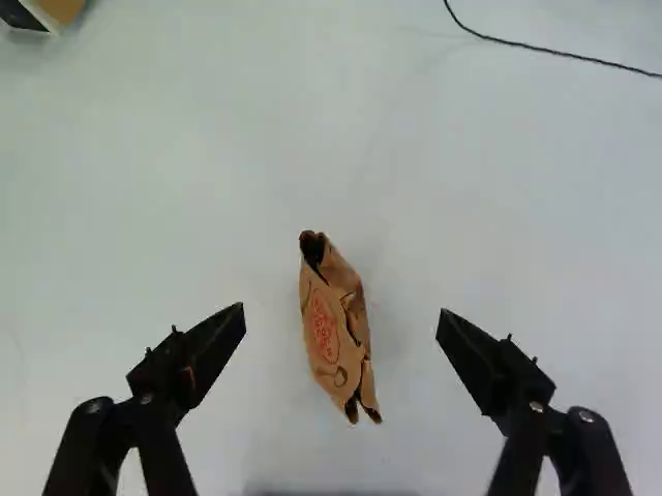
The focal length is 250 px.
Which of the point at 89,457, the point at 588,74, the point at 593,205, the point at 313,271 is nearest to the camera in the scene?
the point at 89,457

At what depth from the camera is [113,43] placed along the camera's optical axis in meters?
1.002

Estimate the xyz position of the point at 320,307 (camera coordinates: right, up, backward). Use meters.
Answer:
(-0.046, -0.116, -0.573)

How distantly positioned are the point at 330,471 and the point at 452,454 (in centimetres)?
36.2

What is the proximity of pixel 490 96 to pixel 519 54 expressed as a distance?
25.6 cm

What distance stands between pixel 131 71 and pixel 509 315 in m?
1.685

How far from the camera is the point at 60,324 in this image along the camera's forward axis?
2.645 feet

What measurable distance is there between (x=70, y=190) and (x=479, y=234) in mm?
1476

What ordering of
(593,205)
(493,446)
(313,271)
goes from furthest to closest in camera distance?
1. (593,205)
2. (493,446)
3. (313,271)

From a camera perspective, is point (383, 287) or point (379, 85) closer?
point (383, 287)

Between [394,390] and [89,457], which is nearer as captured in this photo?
[89,457]

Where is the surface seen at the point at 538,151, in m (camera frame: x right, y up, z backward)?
(0.733, 0.392, -0.902)

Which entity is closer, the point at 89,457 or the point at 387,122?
the point at 89,457

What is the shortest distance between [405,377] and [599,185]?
3.229 feet

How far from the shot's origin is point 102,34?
1.011 m

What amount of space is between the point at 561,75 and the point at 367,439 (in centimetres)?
152.2

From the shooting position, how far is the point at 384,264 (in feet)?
2.717

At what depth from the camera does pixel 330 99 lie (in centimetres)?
94.5

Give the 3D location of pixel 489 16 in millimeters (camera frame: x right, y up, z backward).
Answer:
(635, 1021, -1014)

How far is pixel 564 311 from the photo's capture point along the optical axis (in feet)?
2.612

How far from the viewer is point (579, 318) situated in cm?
79.2

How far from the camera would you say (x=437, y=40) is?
3.241ft

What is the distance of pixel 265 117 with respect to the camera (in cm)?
93.6
